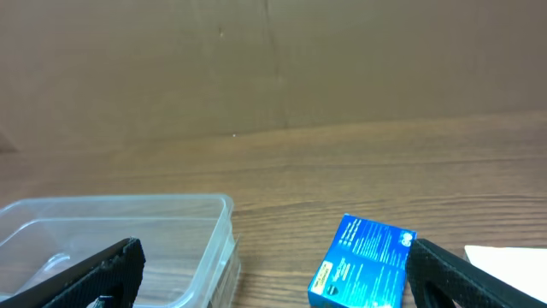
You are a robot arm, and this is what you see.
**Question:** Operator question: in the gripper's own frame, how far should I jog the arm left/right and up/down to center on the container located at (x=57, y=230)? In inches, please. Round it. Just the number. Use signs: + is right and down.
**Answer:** -12, 7

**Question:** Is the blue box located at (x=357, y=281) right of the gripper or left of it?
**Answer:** right

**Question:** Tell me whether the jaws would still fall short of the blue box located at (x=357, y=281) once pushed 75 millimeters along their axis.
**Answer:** yes

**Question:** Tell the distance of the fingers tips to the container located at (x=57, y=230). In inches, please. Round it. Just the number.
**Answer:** 17

